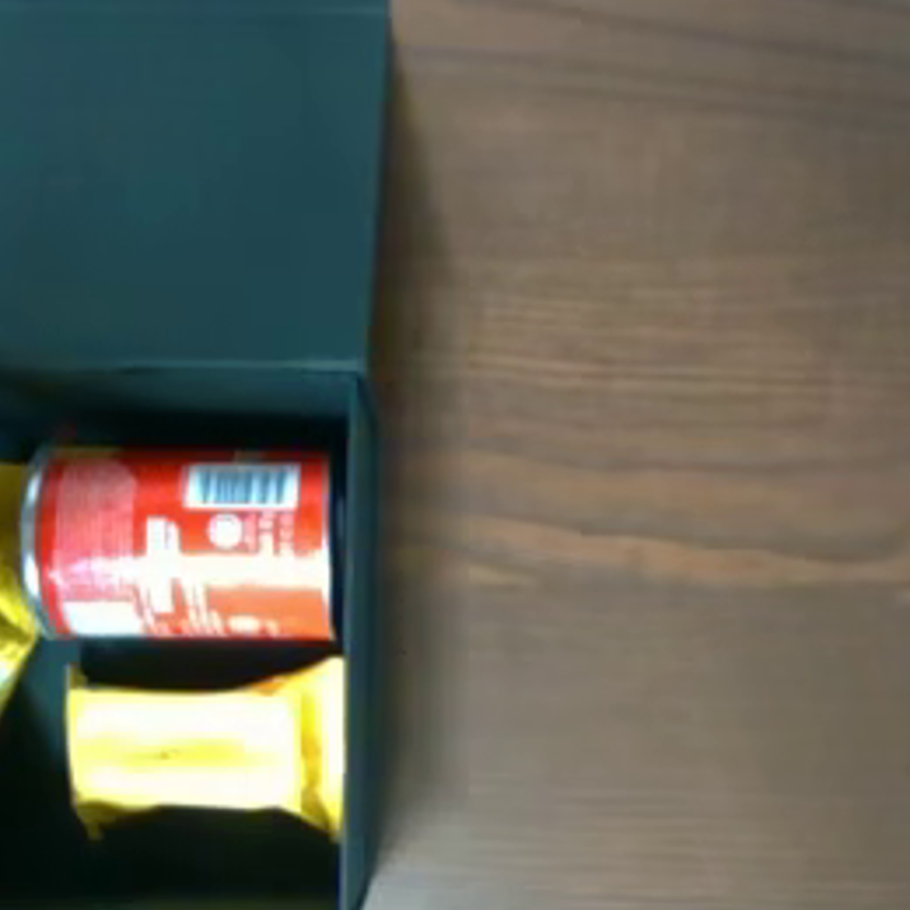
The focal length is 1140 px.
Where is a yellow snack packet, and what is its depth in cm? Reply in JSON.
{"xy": [239, 747], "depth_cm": 40.0}
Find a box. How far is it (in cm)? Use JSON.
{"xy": [75, 264], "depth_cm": 38.1}
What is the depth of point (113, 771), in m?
0.404
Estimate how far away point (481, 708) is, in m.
0.440
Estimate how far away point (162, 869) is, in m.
0.431
